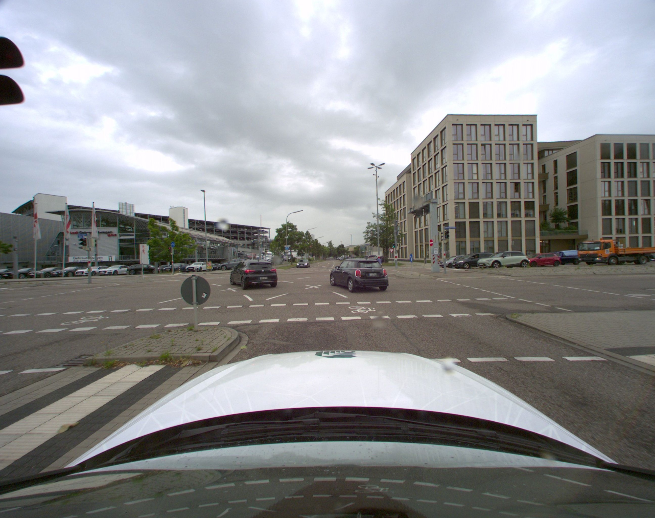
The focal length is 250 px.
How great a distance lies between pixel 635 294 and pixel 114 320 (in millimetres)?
16867

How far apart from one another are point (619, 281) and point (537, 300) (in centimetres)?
861

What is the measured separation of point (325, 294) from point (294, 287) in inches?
111

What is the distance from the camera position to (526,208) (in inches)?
1772

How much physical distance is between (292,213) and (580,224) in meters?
57.2

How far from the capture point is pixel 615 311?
6.28m

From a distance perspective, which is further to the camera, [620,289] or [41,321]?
[620,289]

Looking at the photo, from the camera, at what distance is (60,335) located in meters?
5.27

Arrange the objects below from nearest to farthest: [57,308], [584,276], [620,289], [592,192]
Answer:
1. [57,308]
2. [620,289]
3. [584,276]
4. [592,192]

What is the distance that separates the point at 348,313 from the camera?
21.7ft

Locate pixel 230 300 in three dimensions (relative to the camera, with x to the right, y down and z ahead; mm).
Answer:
(-3756, 1553, 9073)

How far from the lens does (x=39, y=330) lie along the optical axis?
5.77 meters

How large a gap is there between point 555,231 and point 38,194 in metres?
139

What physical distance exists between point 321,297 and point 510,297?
22.3ft

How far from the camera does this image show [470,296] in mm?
9046

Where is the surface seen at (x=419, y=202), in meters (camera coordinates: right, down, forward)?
(8.48, -5.30, 23.76)

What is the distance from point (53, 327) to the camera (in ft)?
19.7

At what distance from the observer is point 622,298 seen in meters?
8.09

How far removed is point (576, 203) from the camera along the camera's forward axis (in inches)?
1966

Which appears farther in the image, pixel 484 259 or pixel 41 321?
pixel 484 259

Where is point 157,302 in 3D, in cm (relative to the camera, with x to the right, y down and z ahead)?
(-647, 162, 905)

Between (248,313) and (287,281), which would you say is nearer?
(248,313)

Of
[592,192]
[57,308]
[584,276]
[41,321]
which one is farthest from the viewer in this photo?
[592,192]
